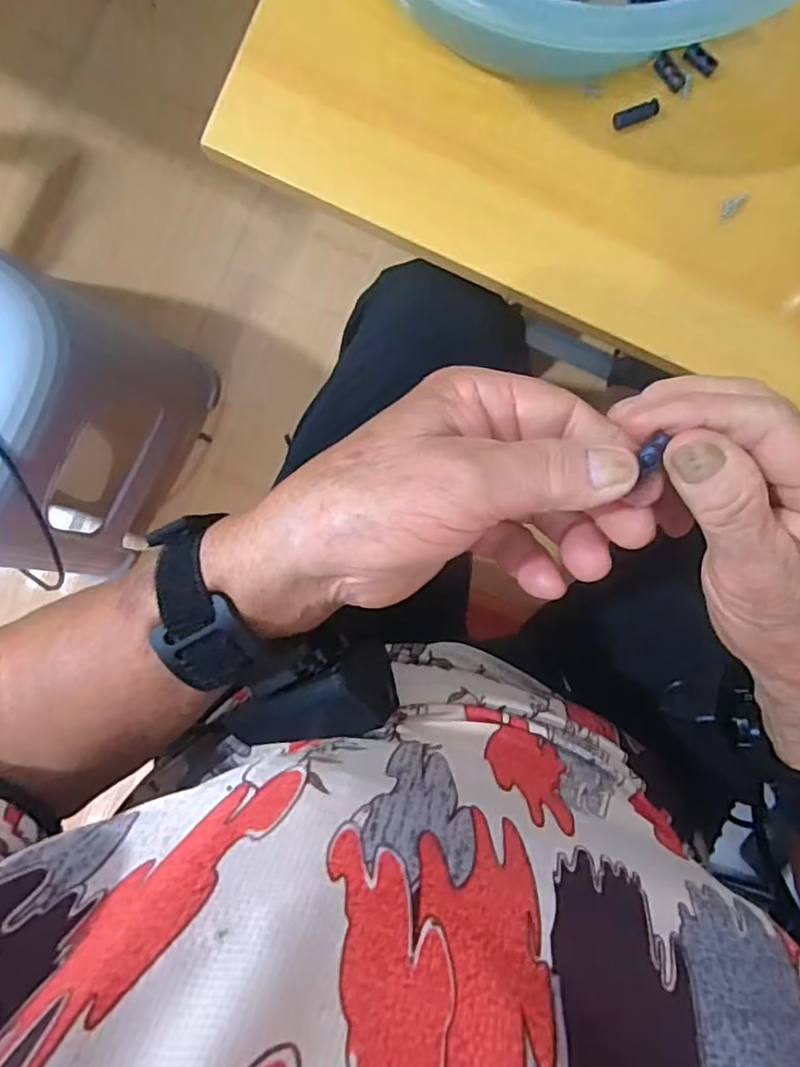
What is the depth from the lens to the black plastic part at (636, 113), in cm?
31.3
